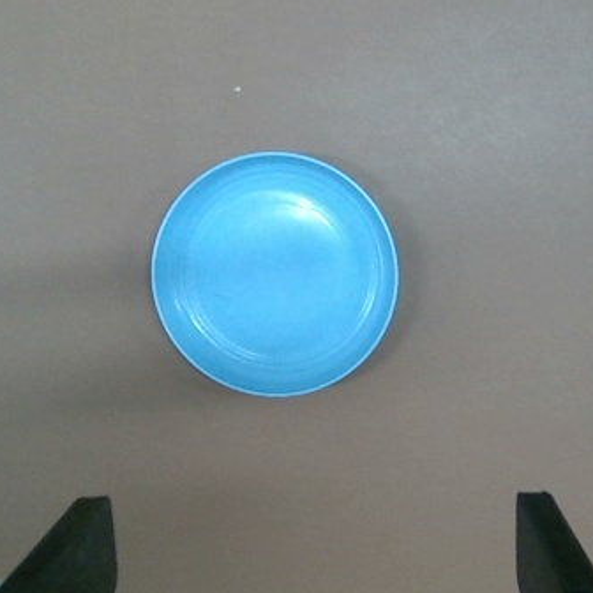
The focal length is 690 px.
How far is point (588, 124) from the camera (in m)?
0.55
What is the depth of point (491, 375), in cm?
57.9
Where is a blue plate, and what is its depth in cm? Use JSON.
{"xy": [276, 270], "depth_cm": 56.1}
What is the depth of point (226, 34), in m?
0.55
